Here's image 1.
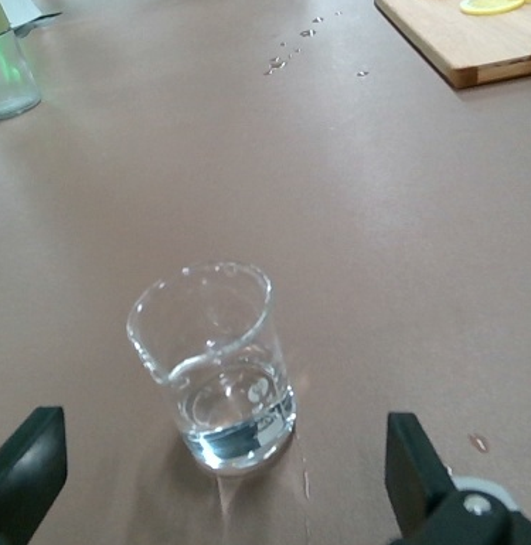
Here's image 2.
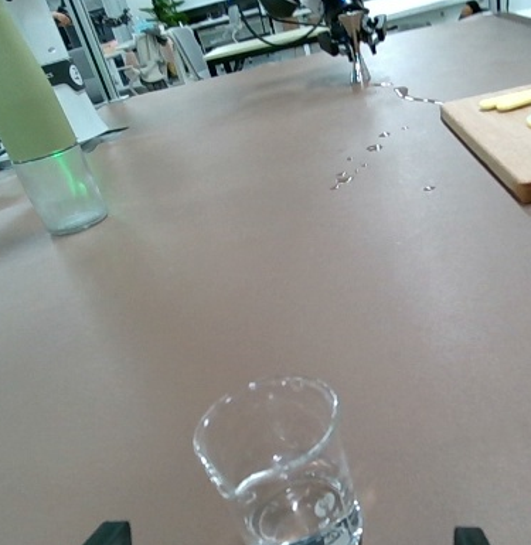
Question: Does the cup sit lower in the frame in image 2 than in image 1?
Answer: Yes

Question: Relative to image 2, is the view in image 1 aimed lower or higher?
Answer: Lower

